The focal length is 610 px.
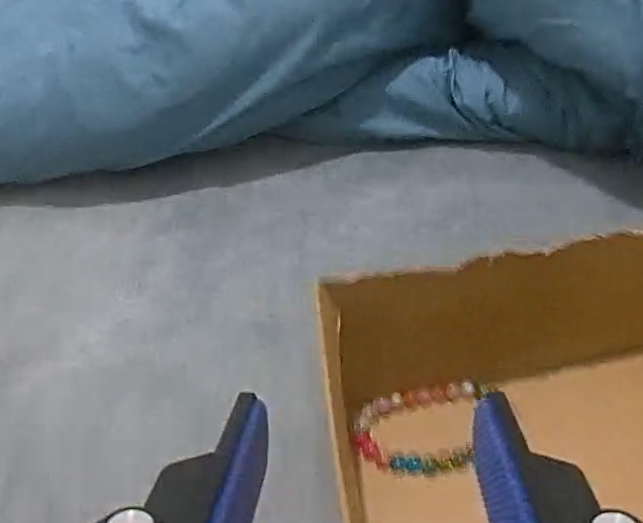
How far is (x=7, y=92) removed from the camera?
1.762 feet

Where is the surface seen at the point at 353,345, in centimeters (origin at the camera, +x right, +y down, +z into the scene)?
(1.8, 4.7, 34.0)

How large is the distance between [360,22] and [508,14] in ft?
0.450

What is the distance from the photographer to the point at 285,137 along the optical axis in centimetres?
61.1

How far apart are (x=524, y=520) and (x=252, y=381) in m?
0.317

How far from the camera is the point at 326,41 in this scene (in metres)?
0.534

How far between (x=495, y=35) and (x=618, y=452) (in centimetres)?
40.4

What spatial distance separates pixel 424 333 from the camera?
0.342 meters

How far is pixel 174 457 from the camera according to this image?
1.140 feet

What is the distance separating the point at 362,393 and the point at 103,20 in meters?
0.418

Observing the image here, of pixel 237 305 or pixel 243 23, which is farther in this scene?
pixel 243 23

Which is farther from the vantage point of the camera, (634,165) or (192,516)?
(634,165)

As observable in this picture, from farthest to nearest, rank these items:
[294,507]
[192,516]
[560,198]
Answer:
[560,198] > [294,507] > [192,516]

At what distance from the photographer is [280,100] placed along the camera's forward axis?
56.0 centimetres

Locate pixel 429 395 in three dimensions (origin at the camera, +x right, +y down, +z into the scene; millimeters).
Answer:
(65, 81, 358)

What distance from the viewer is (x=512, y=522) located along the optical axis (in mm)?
85

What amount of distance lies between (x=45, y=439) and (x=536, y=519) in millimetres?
359

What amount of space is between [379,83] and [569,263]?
0.319 meters

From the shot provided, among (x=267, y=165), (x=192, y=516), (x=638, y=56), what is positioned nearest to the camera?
(x=192, y=516)

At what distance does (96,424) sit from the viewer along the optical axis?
367 millimetres

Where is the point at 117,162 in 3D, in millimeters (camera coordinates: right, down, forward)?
(-201, -96, 571)

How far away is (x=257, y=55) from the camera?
1.731 ft

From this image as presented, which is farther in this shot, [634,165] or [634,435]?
[634,165]
